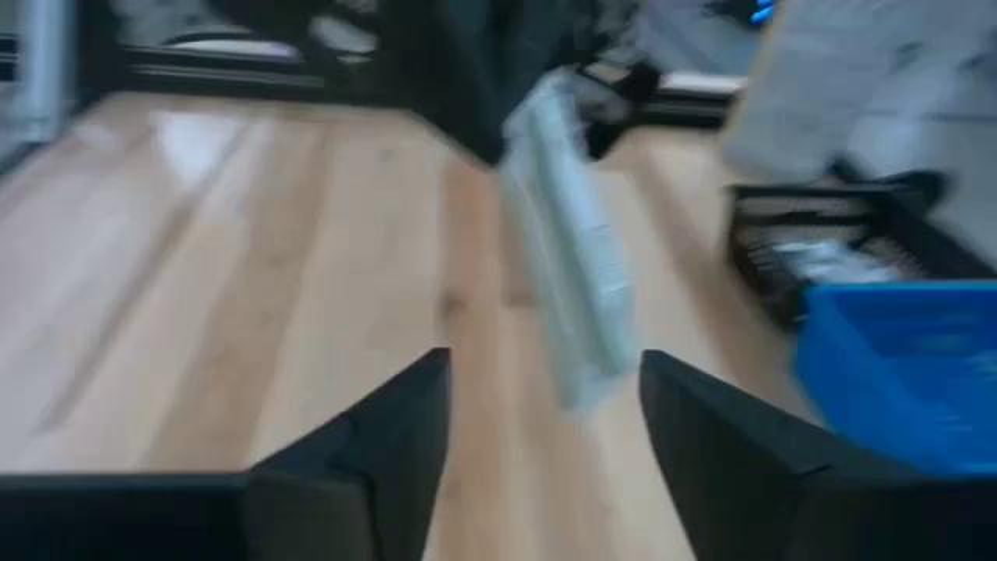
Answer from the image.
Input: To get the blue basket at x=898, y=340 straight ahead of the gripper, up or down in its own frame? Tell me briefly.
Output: Shift down.
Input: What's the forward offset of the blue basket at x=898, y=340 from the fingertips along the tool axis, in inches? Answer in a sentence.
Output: The along-axis distance from the fingertips to the blue basket at x=898, y=340 works out to 7.7in.
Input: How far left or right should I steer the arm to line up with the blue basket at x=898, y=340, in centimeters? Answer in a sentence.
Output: Relative to the jaws, the side-to-side position of the blue basket at x=898, y=340 is 24.7cm to the right.
